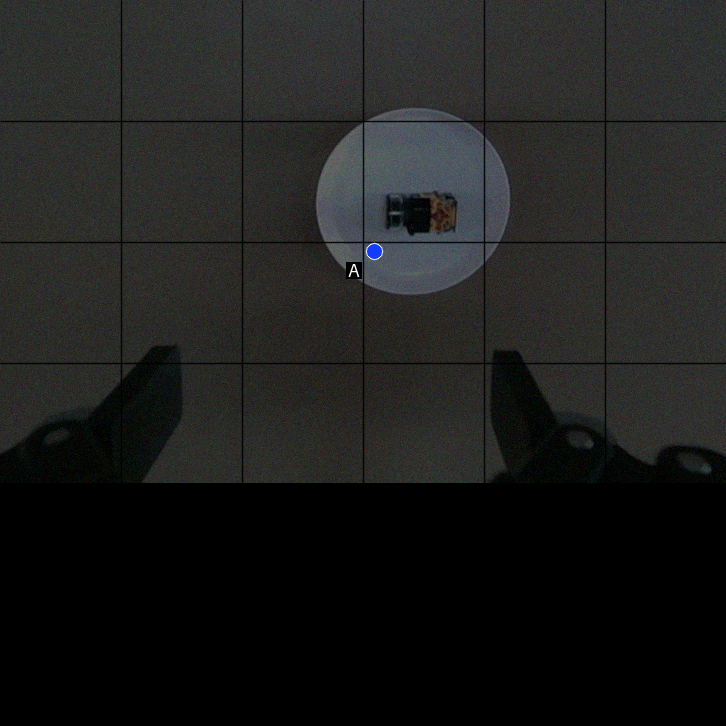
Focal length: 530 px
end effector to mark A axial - 36.2 cm
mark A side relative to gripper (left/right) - right
